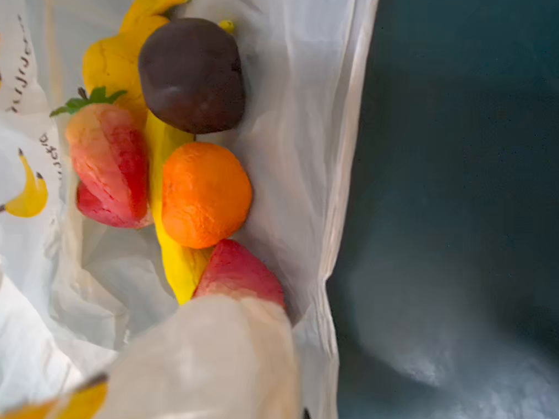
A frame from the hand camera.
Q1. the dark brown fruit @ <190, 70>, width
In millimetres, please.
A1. 54

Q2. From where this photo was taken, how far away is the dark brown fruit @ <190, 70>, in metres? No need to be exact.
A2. 0.19

